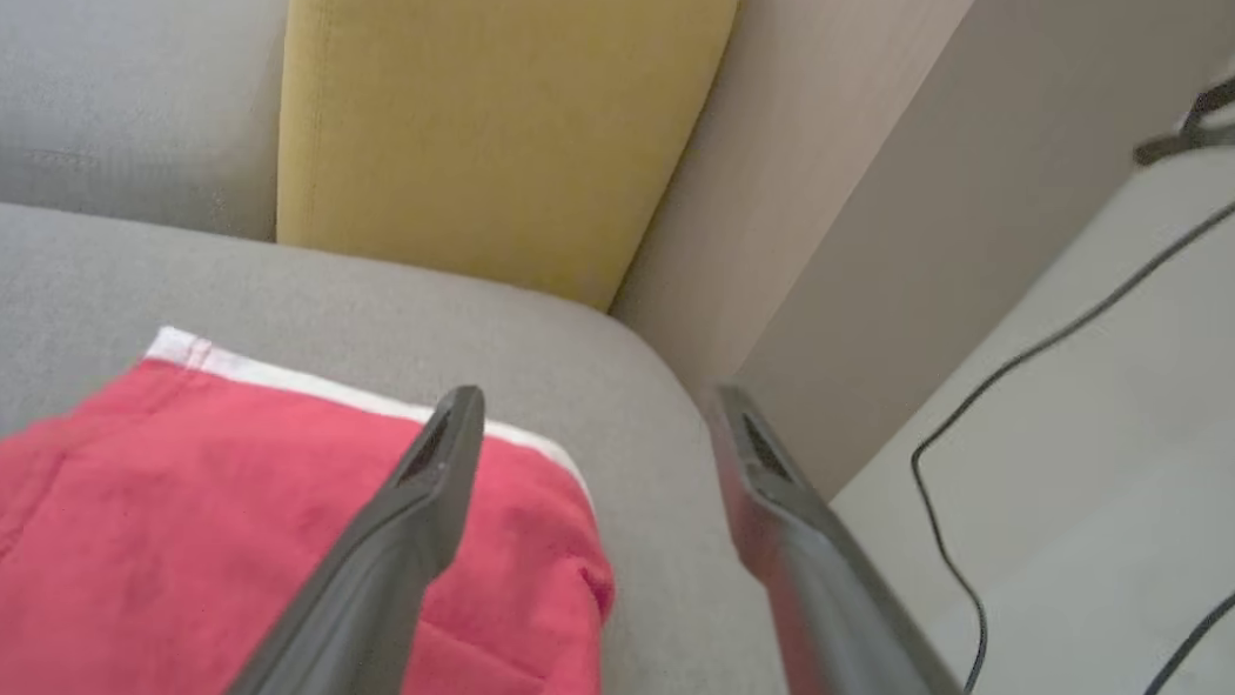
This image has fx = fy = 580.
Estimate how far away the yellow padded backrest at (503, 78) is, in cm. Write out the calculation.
Physical size ~ 30.9 cm
Opposite edges: (284, 53), (705, 102)
Apparent size = sqrt((705 - 284)**2 + (102 - 53)**2) = 424 px
Distance from the camera = focal length * physical size / apparent size = 580 * 30.9 / 424 = 42.3 cm
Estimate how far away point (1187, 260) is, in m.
0.411
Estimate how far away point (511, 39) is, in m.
0.387
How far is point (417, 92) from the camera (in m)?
0.391
